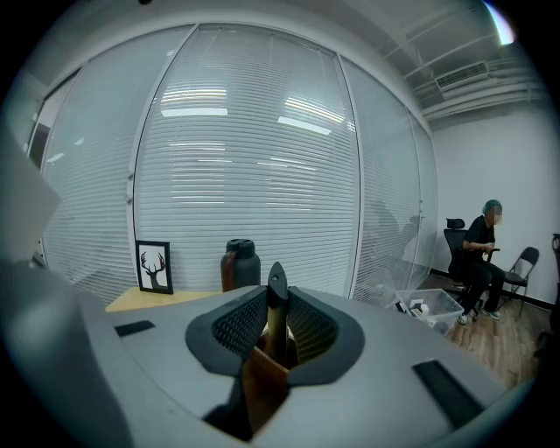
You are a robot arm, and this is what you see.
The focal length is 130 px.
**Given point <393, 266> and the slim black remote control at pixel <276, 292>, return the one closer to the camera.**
slim black remote control at pixel <276, 292>

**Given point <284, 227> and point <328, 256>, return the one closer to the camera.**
point <284, 227>

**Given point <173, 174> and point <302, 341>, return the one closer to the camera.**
point <302, 341>

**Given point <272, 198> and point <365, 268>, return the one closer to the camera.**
point <272, 198>

